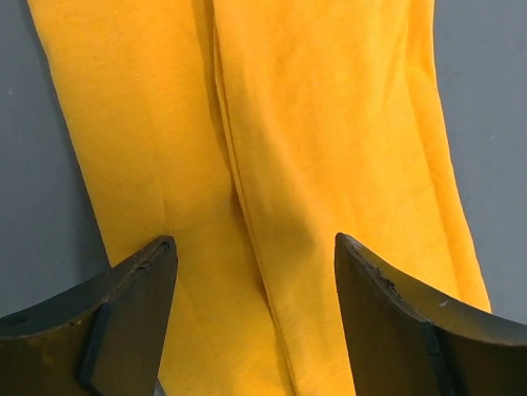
Quick check: fingertips to the orange cloth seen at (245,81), along the approach axis, how far? Tell me briefly.
Answer:
Looks like 5.2 cm.
How far is the orange cloth laterally from where the fingertips are? Tell me briefly.
Answer:
0.3 cm left.
